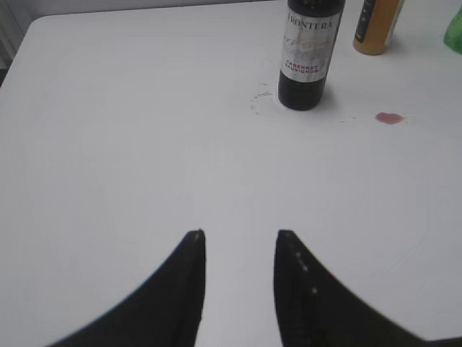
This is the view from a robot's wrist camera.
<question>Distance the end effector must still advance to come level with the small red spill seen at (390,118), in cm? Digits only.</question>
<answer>33.8</answer>
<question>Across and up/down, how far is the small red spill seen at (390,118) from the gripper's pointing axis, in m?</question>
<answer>right 0.192 and down 0.031</answer>
